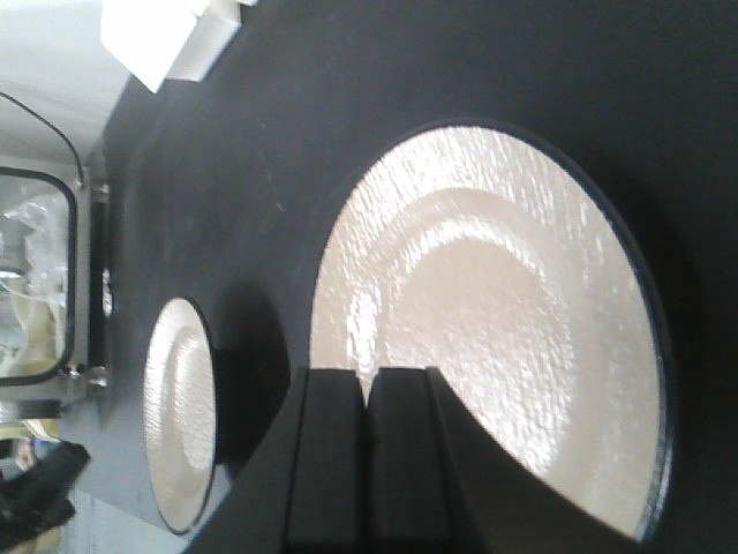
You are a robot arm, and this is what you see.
Query: How far from the camera would you say the spot at (706,350) is?
Result: 21 centimeters.
Query: What's the straight distance from the spot at (443,222) over to the spot at (706,350)?
Result: 12 centimeters.
Query: Find the depth of the spot at (443,222).
Result: 28 centimeters.
Query: How much deeper does the spot at (34,351) sit in the image than the spot at (239,254)?
Result: 42 centimeters.
